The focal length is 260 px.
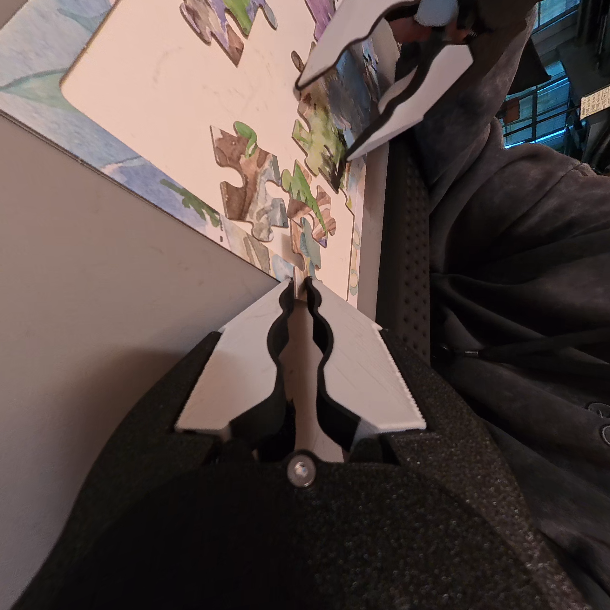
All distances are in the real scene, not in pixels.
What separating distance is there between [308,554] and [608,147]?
7.353 meters

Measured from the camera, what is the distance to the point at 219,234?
0.123m

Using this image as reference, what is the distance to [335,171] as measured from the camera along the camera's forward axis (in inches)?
8.86

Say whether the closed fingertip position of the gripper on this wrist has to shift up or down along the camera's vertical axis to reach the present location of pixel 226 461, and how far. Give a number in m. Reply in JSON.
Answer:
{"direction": "down", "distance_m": 0.049}

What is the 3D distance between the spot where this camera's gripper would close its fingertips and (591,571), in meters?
0.347

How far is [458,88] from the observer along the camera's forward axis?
0.188 m

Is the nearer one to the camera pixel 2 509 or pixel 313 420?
pixel 2 509

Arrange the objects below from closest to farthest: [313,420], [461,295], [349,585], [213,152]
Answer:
[349,585] → [213,152] → [313,420] → [461,295]

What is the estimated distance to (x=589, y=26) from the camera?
4.244m

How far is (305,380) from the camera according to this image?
162mm

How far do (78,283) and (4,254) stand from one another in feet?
0.054

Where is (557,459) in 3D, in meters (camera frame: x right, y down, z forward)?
(0.270, 0.165, 0.273)

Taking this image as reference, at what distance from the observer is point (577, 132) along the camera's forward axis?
14.886ft

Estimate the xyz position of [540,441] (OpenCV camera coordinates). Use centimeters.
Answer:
(26.1, 15.1, 28.3)

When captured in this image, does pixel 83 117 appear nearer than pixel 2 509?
No

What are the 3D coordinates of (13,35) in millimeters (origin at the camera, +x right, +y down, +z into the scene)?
(-85, -79, 75)

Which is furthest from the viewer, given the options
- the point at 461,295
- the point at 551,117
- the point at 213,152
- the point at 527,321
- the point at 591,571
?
the point at 551,117

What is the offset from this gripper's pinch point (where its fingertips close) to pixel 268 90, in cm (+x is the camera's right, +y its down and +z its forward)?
(-2.3, -12.3, 1.2)

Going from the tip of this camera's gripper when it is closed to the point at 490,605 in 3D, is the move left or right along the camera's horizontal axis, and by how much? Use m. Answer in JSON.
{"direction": "right", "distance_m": 0.027}

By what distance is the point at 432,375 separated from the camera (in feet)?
0.254

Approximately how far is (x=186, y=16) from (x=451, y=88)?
179 mm

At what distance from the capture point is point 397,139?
363 millimetres

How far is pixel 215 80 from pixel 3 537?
189 mm

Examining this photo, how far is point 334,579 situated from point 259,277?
0.395 feet

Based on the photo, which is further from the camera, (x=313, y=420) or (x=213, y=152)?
(x=313, y=420)

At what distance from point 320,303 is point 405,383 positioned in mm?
52

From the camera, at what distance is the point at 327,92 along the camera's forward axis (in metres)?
0.227
